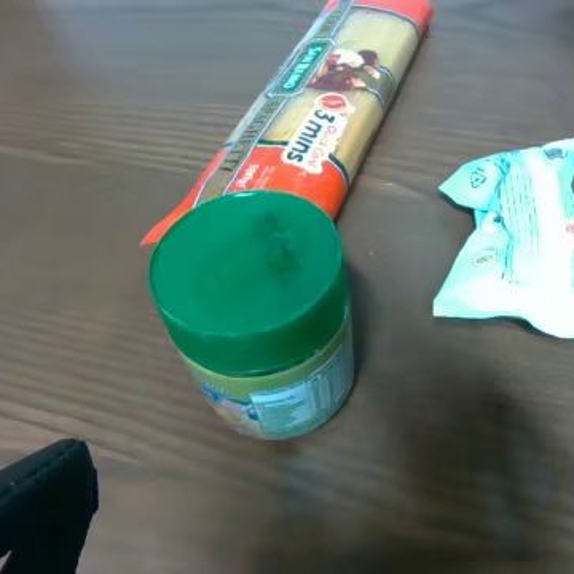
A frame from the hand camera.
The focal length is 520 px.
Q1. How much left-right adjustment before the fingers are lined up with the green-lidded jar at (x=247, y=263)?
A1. Left: 0.031 m

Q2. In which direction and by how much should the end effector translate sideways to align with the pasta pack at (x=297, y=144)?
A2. Left: 0.026 m

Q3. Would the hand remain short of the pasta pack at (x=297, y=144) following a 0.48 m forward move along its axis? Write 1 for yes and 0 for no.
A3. 0

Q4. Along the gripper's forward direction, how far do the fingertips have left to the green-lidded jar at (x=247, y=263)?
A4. 0.086 m

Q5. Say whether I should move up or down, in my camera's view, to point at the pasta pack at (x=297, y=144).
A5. Up

